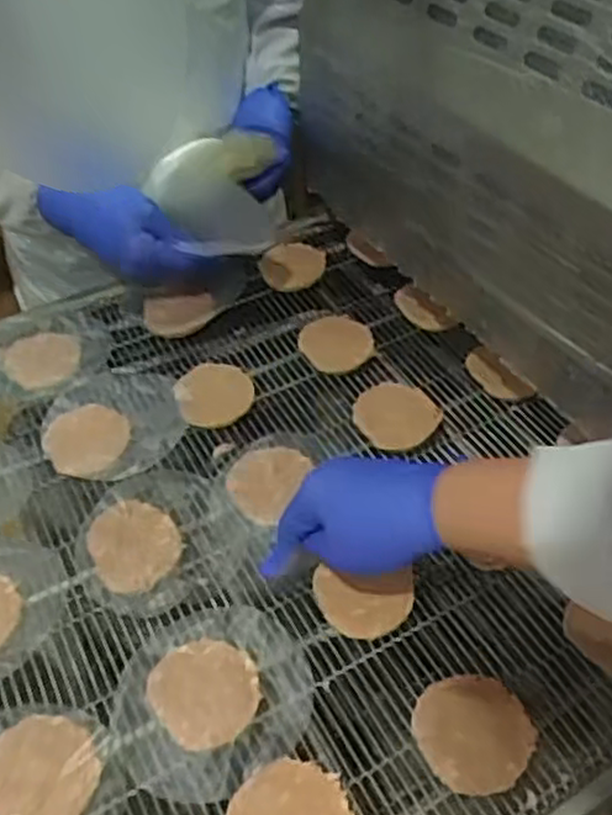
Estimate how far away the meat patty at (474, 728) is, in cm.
49.4
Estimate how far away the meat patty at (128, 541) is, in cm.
58.9
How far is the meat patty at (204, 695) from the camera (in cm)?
51.3
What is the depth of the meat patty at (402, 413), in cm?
68.0
